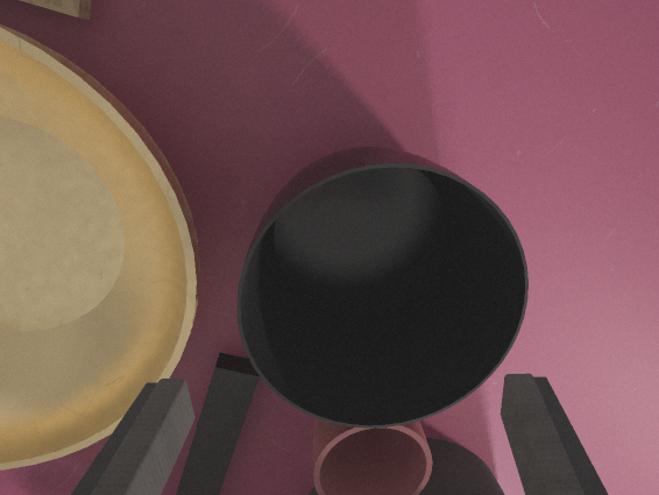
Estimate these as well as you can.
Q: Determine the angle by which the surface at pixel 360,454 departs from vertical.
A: around 8°
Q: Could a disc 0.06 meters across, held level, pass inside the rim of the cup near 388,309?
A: yes
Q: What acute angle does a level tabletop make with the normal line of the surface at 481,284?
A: around 5°
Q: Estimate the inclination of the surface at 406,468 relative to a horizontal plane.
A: around 88°
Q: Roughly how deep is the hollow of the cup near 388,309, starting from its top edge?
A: around 0.07 meters
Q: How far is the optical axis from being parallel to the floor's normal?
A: around 21°
